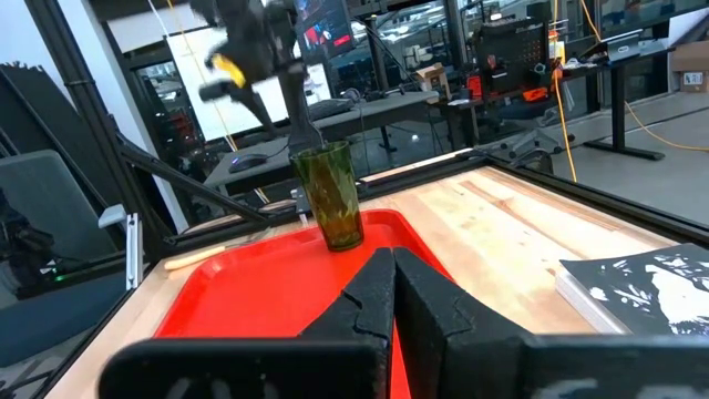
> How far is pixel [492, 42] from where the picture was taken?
About 218.6 centimeters from the camera.
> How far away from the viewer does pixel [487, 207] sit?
Its depth is about 59.4 centimeters.
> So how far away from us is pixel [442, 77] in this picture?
It's 265.3 centimeters away.
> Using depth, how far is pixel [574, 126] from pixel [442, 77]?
I'd say 174.4 centimeters.
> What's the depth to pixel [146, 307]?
Its depth is about 55.7 centimeters.
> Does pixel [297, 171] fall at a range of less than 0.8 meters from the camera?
Yes.
